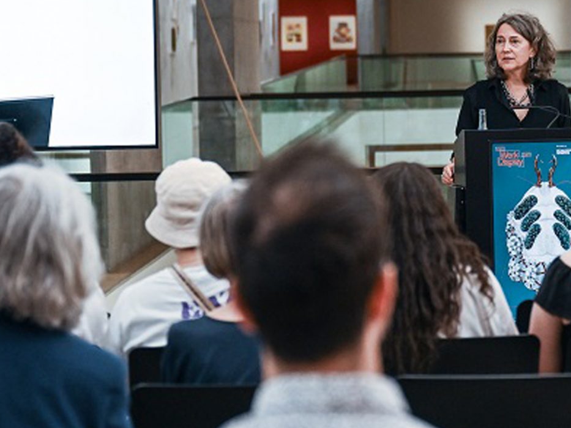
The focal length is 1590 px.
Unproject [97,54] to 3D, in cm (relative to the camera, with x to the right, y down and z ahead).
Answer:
(-75, -64, 644)

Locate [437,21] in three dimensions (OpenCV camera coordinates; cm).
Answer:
(383, -484, 3981)

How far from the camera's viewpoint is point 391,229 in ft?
10.7

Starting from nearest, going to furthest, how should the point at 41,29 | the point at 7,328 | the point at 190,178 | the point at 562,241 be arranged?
the point at 7,328 → the point at 190,178 → the point at 562,241 → the point at 41,29

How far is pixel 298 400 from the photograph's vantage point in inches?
52.1

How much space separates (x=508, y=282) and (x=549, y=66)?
1210 mm

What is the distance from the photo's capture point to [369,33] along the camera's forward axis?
110 feet

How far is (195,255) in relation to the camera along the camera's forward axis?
153 inches

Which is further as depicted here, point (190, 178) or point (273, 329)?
point (190, 178)

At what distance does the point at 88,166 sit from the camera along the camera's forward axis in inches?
408

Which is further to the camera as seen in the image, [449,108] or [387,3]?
[387,3]

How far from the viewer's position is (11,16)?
631 cm

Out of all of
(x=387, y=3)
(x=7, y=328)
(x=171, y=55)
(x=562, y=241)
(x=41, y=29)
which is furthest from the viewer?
(x=387, y=3)

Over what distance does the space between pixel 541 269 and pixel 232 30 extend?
33.5 ft

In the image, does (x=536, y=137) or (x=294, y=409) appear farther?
(x=536, y=137)

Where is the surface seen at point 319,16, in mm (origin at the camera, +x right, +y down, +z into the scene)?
(922, -5297, 42554)

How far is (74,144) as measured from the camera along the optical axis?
254 inches

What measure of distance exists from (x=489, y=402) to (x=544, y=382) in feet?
0.33

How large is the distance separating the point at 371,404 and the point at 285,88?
18.7m

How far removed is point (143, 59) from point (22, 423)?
168 inches

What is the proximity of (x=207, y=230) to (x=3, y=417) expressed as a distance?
1001mm

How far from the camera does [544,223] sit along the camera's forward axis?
5.16 m

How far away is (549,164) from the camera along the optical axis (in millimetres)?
5169
